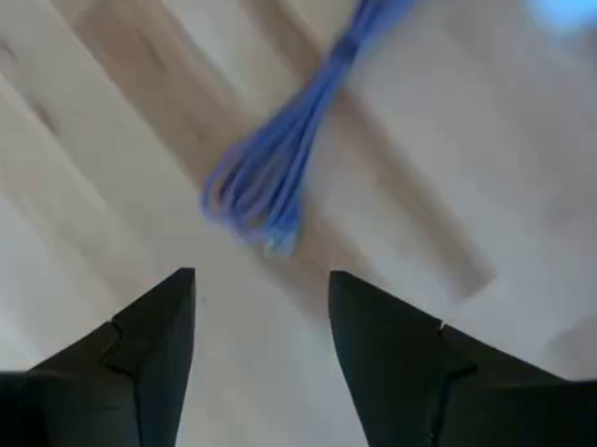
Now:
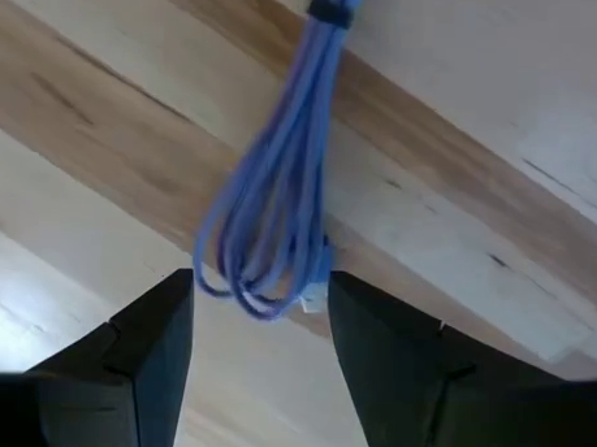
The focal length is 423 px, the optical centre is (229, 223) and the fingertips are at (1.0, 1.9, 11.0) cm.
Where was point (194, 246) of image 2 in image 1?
[205, 181]
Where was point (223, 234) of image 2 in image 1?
[230, 176]
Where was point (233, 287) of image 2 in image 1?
[227, 213]
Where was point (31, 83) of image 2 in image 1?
[134, 36]
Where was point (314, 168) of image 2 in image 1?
[306, 144]
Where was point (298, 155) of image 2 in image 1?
[298, 134]
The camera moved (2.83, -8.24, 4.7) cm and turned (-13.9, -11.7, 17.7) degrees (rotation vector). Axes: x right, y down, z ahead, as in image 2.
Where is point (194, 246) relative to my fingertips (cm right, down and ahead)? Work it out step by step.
In image 1: (205, 181)
Lens distortion: small
Corrected for the turn = (205, 181) rotated by (13.9, 11.7, -17.7) degrees = (263, 70)
Parallax in y = 70 - 246 = -176 px
Pixels from centre = 70 - 223 = -153 px
Depth = (focal length · move down - pixels from centre · move ahead) / parallax = (423 · (-8.24) - (-153) · 4.7) / (-176) = (-3485.52 - (-719.1)) / (-176) = -2766.42 / (-176) = 15.7 cm
Right of the camera = (x - centre x) · depth / focal length = (194 - 229) · 15.7 / 423 = -1.3 cm
Down from the camera = (y - centre y) · depth / focal length = (246 - 223) · 15.7 / 423 = 0.9 cm
Offset = (right, down, depth) - fingertips = (-1.3, 0.9, 15.7) - (1.0, 1.9, 11.0) = (-2.3, -1.0, 4.7) cm
Would closing now pinch that exact spot? no
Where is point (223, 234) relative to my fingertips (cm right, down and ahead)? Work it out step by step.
In image 1: (230, 176)
Lens distortion: small
Corrected for the turn = (230, 176) rotated by (13.9, 11.7, -17.7) degrees = (287, 55)
Parallax in y = 55 - 234 = -179 px
Pixels from centre = 55 - 223 = -168 px
Depth = (focal length · move down - pixels from centre · move ahead) / parallax = (423 · (-8.24) - (-168) · 4.7) / (-179) = (-3485.52 - (-789.6)) / (-179) = -2695.92 / (-179) = 15.1 cm
Right of the camera = (x - centre x) · depth / focal length = (223 - 229) · 15.1 / 423 = -0.2 cm
Down from the camera = (y - centre y) · depth / focal length = (234 - 223) · 15.1 / 423 = 0.4 cm
Offset = (right, down, depth) - fingertips = (-0.2, 0.4, 15.1) - (1.0, 1.9, 11.0) = (-1.2, -1.5, 4.1) cm
Would closing now pinch that exact spot? no
